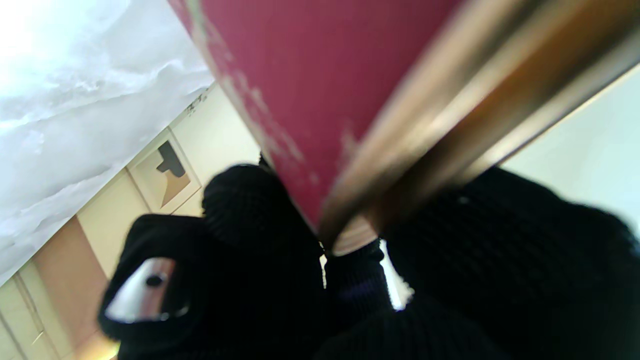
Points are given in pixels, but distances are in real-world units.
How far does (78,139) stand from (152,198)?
0.486ft

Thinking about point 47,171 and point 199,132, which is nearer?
point 47,171

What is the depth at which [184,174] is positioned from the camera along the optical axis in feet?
1.364

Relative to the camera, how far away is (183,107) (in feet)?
1.232

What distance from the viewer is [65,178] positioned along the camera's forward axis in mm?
332

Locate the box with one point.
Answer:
(324,75)

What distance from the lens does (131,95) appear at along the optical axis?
30.3 cm

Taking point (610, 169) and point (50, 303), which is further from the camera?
point (50, 303)

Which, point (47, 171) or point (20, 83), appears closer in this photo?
point (20, 83)

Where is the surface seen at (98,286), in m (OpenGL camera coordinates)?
(-0.335, -0.165, -0.431)

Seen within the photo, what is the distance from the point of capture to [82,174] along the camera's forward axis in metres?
0.346

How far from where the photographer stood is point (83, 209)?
0.439 metres

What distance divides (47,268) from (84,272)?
0.079 m

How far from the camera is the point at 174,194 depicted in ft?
1.378

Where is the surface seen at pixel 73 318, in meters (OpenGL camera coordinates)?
(-0.385, -0.221, -0.439)

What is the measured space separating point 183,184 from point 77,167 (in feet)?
0.416

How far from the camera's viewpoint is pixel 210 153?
0.401 metres

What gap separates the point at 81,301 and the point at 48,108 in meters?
0.347
